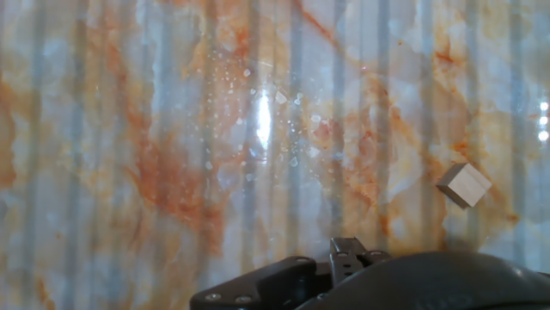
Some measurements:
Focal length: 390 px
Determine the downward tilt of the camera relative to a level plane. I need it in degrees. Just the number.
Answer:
86
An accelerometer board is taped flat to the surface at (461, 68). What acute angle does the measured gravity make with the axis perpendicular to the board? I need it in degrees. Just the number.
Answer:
0
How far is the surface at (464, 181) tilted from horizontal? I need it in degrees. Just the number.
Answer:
2
